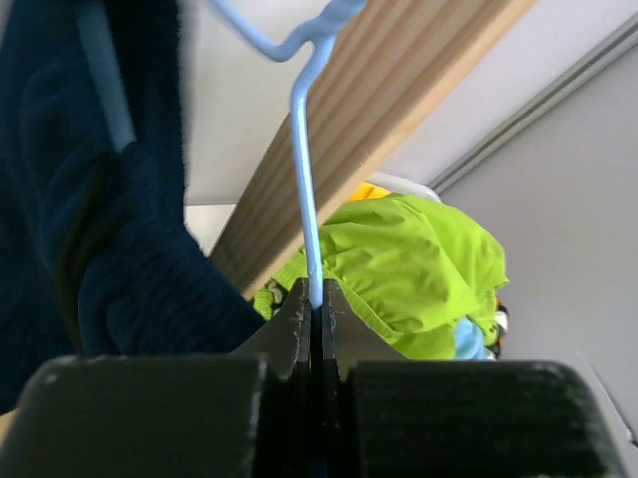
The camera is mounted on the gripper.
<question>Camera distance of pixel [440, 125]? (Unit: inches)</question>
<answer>25.6 inches</answer>
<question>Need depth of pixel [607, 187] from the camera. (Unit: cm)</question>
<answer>60.4 centimeters</answer>
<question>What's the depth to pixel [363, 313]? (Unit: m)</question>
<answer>0.406 meters</answer>
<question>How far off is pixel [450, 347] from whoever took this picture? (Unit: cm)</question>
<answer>42.2 centimeters</answer>
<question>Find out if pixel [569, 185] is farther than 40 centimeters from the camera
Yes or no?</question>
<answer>yes</answer>
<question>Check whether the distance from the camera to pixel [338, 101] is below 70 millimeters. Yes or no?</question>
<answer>no</answer>
